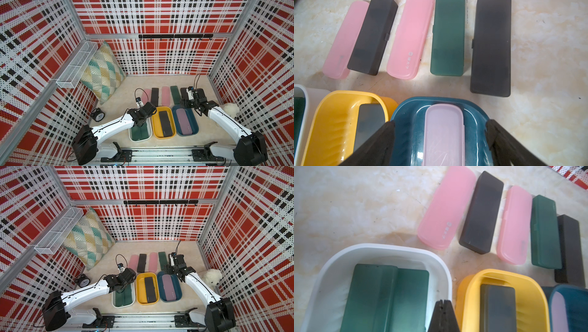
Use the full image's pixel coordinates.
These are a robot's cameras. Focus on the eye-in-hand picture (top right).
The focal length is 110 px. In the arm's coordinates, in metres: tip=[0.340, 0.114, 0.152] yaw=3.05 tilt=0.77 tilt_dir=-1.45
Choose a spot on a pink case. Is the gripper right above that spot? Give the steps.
Pink case: pixel (410, 34)
Going straight down, the gripper lands at: (453, 115)
Error right in the image ≈ -0.101 m
Error up in the image ≈ 0.170 m
Image right, in the arm's axes = (cos(yaw), sin(yaw)) = (cos(3.05), sin(3.05)) = (-0.996, 0.091)
Image up, in the arm's axes = (-sin(yaw), cos(yaw)) = (-0.091, -0.996)
Move = error right × image right + error up × image up = -0.101 × (-0.996, 0.091) + 0.170 × (-0.091, -0.996) = (0.085, -0.179) m
New position = tip + move = (0.340, 0.114) + (0.085, -0.179) = (0.425, -0.065) m
Length of the move = √(0.085² + (-0.179)²) = 0.198 m
Lined up (within 0.02 m)? 0.198 ≥ 0.02, so no
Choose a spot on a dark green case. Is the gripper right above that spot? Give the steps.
Dark green case: pixel (448, 29)
Going straight down, the gripper lands at: (453, 115)
Error right in the image ≈ -0.007 m
Error up in the image ≈ 0.169 m
Image right, in the arm's axes = (cos(yaw), sin(yaw)) = (cos(3.05), sin(3.05)) = (-0.996, 0.091)
Image up, in the arm's axes = (-sin(yaw), cos(yaw)) = (-0.091, -0.996)
Move = error right × image right + error up × image up = -0.007 × (-0.996, 0.091) + 0.169 × (-0.091, -0.996) = (-0.008, -0.169) m
New position = tip + move = (0.340, 0.114) + (-0.008, -0.169) = (0.332, -0.055) m
Length of the move = √((-0.008)² + (-0.169)²) = 0.169 m
Lined up (within 0.02 m)? 0.169 ≥ 0.02, so no
